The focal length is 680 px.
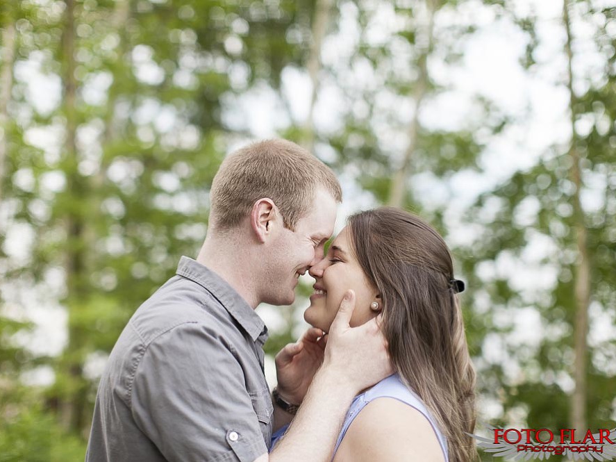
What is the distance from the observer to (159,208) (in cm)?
945

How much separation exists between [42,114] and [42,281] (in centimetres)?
230

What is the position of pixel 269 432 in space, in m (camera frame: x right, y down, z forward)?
(-0.14, 0.70, 2.37)

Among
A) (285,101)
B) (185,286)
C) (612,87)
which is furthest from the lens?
(285,101)

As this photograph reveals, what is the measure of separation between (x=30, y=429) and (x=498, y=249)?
5.66 metres

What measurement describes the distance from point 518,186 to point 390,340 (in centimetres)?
547

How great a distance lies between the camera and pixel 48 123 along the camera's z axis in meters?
8.41

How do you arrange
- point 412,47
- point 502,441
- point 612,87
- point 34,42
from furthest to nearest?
point 412,47, point 34,42, point 612,87, point 502,441

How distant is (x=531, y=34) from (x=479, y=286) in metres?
4.24

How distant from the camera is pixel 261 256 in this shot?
2.44 m

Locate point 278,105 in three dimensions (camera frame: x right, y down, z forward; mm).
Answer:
(-548, -2309, 12477)

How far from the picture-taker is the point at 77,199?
7.94 m

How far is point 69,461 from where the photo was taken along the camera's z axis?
14.3 ft

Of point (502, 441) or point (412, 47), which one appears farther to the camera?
point (412, 47)

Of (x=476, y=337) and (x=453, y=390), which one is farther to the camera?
(x=476, y=337)

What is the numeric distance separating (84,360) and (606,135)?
6.00m

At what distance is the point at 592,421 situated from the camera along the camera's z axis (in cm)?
508

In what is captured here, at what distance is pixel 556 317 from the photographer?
8.25 m

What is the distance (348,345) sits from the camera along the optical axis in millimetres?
2350

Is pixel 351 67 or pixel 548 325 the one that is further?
pixel 351 67

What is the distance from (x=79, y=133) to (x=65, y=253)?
9.34 feet

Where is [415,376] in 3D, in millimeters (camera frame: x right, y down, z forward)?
(388, 523, 2449)

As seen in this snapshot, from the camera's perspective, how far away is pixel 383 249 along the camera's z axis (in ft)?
8.60
